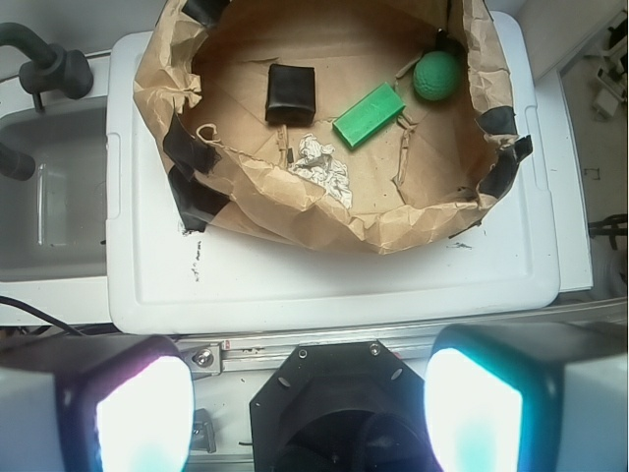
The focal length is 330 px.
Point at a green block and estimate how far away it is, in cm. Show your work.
Pixel: (368, 116)
Endpoints: (341, 137), (397, 93)
Size in pixels = √((397 − 341)² + (137 − 93)²) = 71 px
Actual size ≈ 6.5 cm
Depth = focal length × actual size ÷ size in pixels = 330 × 6.5 ÷ 71 = 30.2 cm
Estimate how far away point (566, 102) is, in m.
0.302
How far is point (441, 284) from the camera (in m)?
0.290
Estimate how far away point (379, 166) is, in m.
0.300
